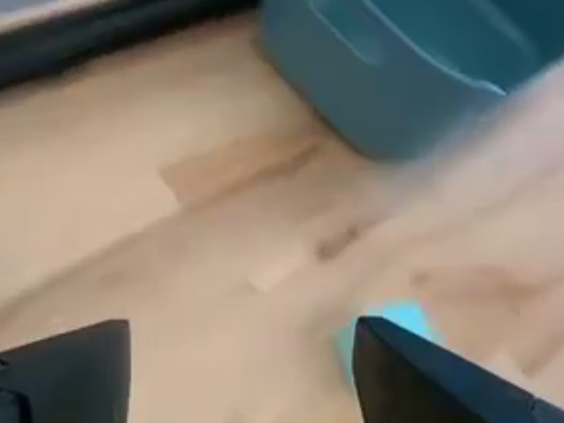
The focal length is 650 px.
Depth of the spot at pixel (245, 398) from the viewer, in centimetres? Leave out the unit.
26.0
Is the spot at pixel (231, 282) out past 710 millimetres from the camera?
no
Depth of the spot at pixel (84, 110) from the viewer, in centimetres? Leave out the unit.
30.6
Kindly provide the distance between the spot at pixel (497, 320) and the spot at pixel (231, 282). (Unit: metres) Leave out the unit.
0.134
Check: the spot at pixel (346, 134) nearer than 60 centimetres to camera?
yes
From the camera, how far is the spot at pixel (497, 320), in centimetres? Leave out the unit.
32.9
